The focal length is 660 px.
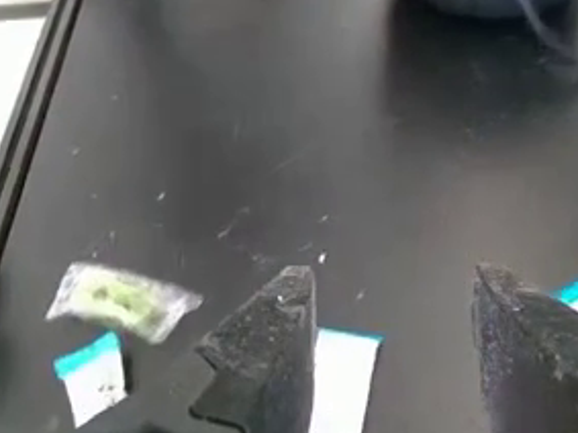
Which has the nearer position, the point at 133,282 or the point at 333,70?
the point at 133,282

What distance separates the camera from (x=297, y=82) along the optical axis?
0.438 m

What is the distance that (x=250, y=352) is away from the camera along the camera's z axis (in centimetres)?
7.4

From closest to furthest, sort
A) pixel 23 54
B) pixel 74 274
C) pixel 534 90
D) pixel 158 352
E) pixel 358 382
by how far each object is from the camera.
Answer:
pixel 358 382 → pixel 158 352 → pixel 74 274 → pixel 534 90 → pixel 23 54

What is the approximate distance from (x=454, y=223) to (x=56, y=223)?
23.0 centimetres

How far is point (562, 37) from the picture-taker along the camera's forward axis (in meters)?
0.431

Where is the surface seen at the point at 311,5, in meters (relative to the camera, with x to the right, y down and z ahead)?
(0.017, -0.156, 0.481)

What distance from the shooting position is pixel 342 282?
35.2 centimetres

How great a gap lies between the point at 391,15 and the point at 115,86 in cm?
19.8

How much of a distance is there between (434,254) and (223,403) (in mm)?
303

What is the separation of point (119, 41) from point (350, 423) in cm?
32.0

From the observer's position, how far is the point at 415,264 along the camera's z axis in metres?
0.353

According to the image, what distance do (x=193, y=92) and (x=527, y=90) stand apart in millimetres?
218

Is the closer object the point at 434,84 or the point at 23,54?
the point at 434,84

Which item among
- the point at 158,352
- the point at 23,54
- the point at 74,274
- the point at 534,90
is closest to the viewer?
the point at 158,352

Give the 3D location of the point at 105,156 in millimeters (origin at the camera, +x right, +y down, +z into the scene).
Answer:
(-114, -38, 421)

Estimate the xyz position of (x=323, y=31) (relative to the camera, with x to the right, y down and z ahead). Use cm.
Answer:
(2.5, -13.1, 46.2)

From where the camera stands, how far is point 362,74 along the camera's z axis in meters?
0.435

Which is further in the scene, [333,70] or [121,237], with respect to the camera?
[333,70]

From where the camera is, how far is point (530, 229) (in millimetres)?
355

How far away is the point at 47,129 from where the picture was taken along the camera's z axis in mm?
440

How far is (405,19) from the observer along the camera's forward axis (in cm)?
45.9

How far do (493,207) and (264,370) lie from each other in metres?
0.320
